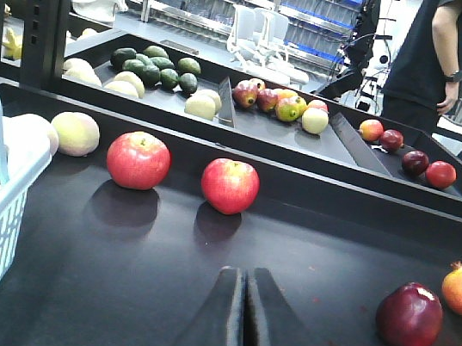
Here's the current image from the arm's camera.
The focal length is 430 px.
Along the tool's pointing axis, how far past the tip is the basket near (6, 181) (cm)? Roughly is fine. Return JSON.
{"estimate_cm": 22}
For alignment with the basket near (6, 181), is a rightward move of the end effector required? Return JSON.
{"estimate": false}
